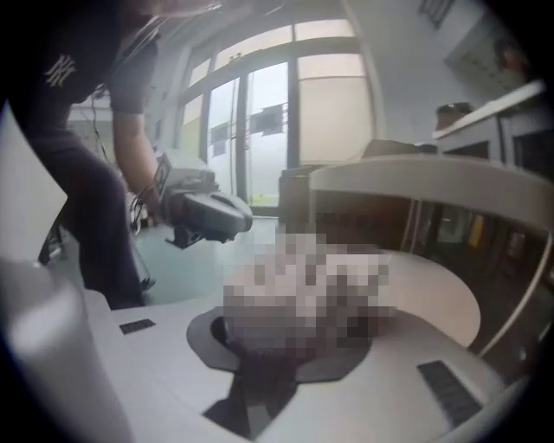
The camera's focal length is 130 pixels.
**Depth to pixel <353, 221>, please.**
0.61 metres.

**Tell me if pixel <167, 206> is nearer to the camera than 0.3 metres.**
Yes.

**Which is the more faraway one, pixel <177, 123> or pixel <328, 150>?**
Pixel <177, 123>.

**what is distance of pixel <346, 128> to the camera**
1.29 metres.

